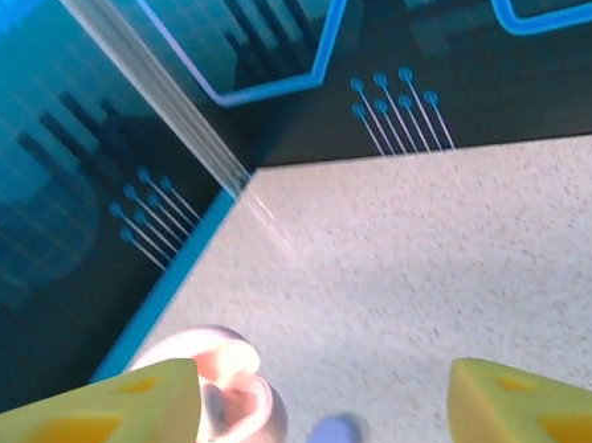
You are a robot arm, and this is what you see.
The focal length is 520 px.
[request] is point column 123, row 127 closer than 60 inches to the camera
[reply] yep
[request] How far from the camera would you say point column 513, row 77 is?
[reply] ~22.1 inches
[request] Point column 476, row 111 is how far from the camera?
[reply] ~24.4 inches
